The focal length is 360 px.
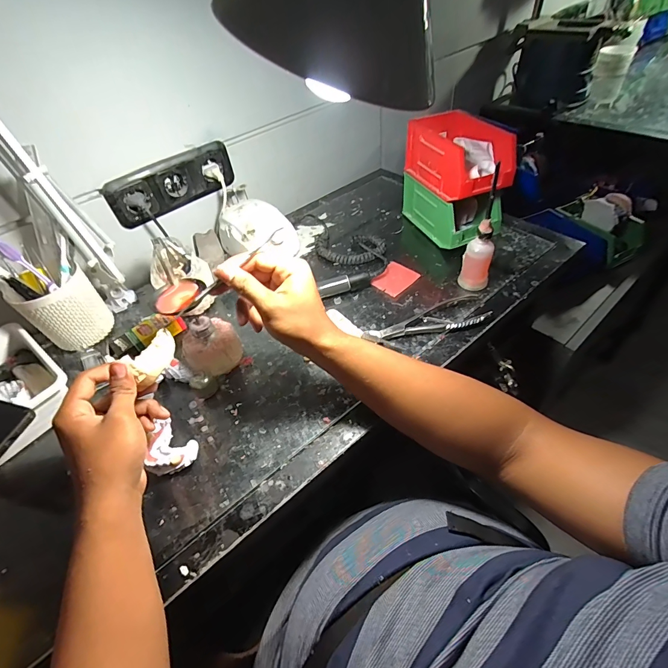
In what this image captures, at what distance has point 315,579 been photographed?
0.376 meters

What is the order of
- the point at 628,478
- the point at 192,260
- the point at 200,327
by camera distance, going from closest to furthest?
the point at 628,478, the point at 200,327, the point at 192,260

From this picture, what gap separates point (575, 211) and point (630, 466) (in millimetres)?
665

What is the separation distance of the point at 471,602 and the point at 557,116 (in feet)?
3.516

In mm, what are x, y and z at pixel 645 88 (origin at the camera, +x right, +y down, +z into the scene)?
(1074, -846, 1237)

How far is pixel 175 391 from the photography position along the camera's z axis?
1.633 ft

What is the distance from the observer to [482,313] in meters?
0.523

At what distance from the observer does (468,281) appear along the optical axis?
54.6 cm

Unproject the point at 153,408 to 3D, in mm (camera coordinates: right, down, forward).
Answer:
(-198, 82, 393)

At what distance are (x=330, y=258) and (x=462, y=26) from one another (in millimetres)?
775

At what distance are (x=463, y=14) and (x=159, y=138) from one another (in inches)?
32.86

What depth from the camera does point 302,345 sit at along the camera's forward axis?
1.251 feet

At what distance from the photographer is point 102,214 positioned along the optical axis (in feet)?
1.887

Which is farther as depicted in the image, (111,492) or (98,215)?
(98,215)

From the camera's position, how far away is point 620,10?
1075 mm

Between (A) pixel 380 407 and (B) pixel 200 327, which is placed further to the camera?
(B) pixel 200 327

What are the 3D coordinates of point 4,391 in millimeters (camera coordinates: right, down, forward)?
(-436, 76, 475)

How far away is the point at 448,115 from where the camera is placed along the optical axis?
0.612 meters

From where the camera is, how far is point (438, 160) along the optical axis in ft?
1.842

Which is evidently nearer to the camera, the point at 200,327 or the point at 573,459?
the point at 573,459

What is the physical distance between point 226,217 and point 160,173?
12.1 centimetres

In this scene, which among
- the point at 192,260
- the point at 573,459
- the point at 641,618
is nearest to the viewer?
the point at 641,618

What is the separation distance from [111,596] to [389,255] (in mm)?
558
